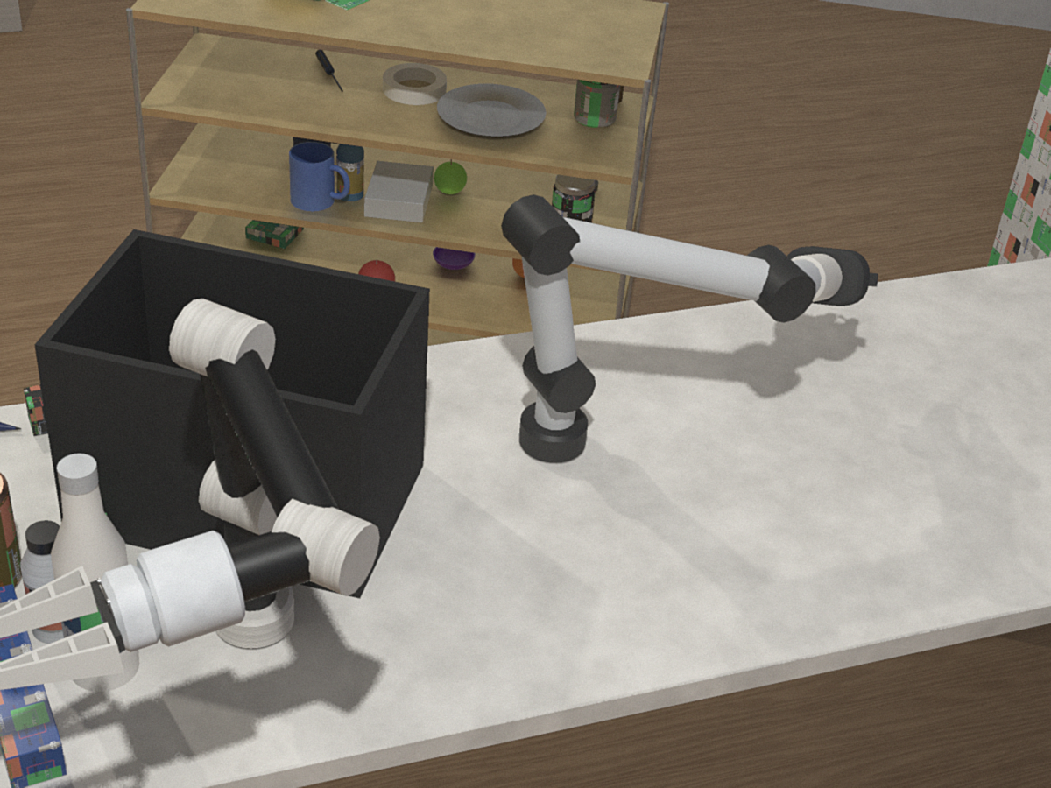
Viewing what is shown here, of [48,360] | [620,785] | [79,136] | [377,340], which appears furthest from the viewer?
[79,136]

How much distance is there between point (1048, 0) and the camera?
14.794 feet

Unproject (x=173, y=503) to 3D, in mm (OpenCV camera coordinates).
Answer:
(-324, 101, 1481)

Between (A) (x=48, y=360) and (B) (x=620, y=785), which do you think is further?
(B) (x=620, y=785)

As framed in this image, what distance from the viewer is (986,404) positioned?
1.79 meters

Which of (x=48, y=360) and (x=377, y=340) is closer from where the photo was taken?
(x=48, y=360)

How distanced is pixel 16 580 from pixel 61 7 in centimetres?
312.8

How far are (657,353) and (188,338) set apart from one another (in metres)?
0.73

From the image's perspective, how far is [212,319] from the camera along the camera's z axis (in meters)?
1.23

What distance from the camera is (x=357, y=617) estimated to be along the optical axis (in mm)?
1475

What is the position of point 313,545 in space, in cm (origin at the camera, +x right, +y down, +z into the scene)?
(-14.9, 10.7, 113.3)

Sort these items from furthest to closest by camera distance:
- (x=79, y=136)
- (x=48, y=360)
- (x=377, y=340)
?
(x=79, y=136)
(x=377, y=340)
(x=48, y=360)

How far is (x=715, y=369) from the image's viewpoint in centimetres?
181.1

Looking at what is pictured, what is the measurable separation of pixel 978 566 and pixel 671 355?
0.43m

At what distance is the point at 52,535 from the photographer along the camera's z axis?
1370 mm

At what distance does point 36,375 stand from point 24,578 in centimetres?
172.7

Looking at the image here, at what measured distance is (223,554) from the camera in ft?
3.63

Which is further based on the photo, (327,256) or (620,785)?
(327,256)

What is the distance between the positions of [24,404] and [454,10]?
1.29 meters

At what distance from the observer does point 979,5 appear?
14.931 feet

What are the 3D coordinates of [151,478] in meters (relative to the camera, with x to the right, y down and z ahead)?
(-0.341, 0.077, 1.468)

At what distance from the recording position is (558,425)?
165.0 cm

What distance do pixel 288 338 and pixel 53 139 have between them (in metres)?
2.36
